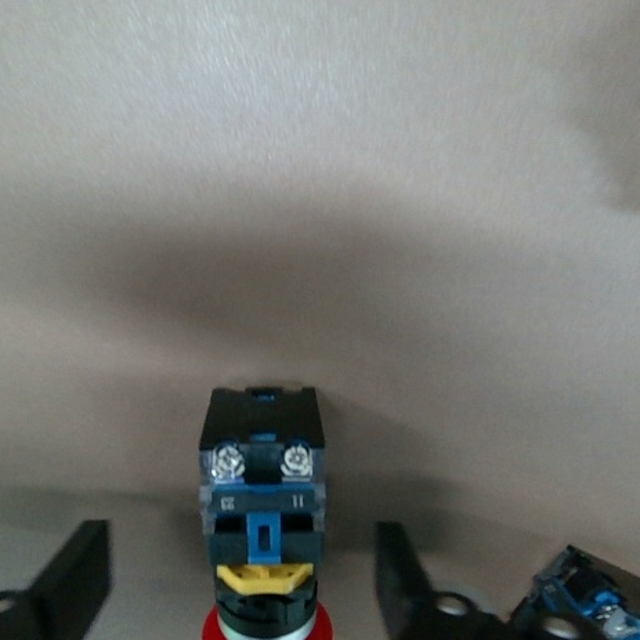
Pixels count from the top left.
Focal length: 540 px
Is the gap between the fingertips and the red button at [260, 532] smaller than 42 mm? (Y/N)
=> Y
